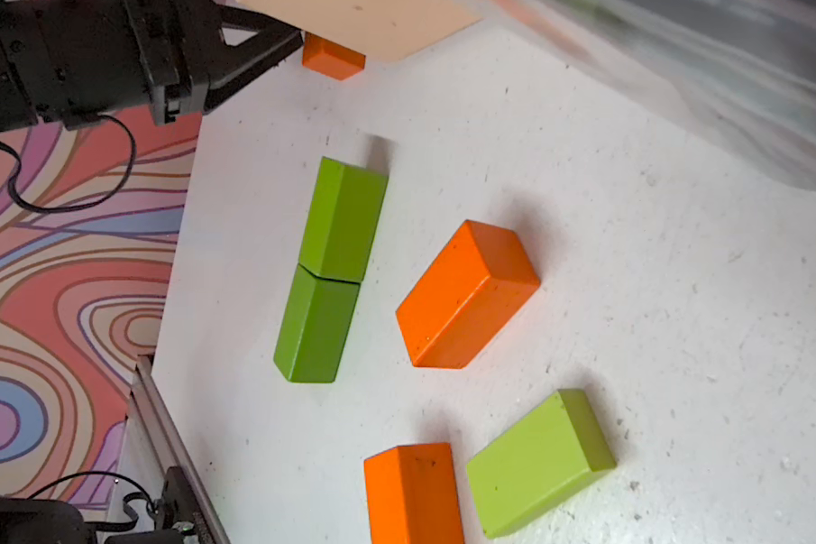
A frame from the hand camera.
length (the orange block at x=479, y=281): 3 inches
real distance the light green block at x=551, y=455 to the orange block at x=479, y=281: 3 inches
